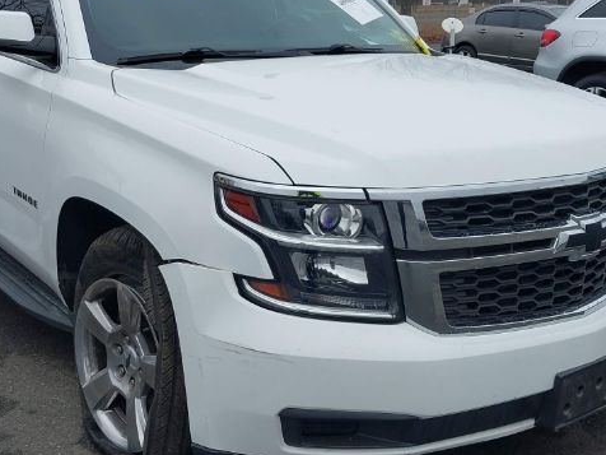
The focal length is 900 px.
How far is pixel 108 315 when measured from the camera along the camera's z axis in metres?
3.16

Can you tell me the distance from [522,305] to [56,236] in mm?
1727

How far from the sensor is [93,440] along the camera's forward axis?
10.7ft

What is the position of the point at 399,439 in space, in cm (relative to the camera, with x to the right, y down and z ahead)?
(26, 58, 253)

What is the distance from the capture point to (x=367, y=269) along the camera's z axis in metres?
2.47

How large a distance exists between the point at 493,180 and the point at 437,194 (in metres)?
0.18

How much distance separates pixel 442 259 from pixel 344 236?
0.28 m

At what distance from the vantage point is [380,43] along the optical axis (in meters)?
4.11

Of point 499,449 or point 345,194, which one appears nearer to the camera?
point 345,194

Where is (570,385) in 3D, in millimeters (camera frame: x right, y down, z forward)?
(781, 461, 2700)

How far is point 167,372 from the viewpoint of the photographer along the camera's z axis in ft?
8.87

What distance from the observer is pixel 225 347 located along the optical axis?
2480mm

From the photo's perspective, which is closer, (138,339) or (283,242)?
(283,242)

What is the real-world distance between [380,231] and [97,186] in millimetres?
1042

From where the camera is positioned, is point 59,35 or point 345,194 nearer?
point 345,194

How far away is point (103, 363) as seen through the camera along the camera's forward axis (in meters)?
3.27

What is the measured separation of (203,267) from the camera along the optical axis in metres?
2.53

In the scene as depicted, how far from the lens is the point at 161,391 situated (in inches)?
107

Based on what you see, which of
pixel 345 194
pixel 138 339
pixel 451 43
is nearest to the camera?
pixel 345 194

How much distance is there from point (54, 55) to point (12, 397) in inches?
56.9

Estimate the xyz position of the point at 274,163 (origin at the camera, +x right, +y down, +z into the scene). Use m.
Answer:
(-0.08, -0.17, 2.47)

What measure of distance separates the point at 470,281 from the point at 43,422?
1.89 meters

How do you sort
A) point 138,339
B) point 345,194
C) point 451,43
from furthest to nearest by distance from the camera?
point 451,43 → point 138,339 → point 345,194
